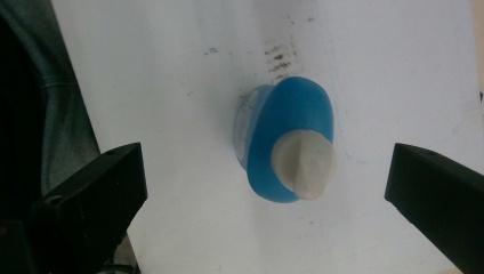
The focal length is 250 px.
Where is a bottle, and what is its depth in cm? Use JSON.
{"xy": [283, 133], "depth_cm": 14.1}
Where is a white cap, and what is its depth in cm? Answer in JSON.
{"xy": [303, 156], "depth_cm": 11.9}
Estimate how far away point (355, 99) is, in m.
0.321
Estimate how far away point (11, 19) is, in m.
0.355
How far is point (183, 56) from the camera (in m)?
0.295
